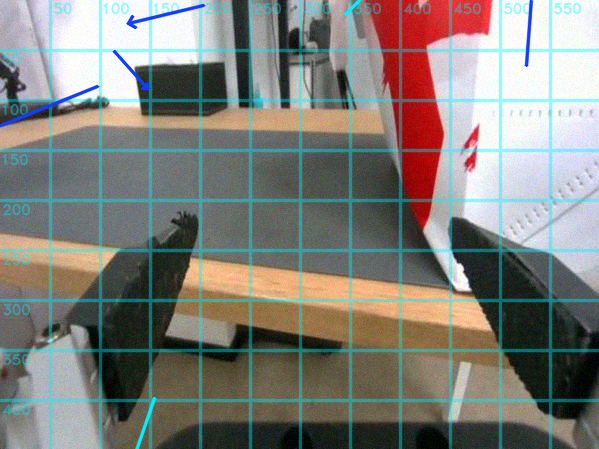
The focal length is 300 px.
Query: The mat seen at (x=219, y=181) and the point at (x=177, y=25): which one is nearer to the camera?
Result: The mat seen at (x=219, y=181).
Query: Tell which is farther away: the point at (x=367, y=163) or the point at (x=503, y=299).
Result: The point at (x=367, y=163).
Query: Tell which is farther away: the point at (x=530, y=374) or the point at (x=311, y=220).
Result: The point at (x=311, y=220).
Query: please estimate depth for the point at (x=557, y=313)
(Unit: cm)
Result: 7.8 centimeters.
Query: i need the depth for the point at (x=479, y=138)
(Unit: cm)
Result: 22.3 centimeters.
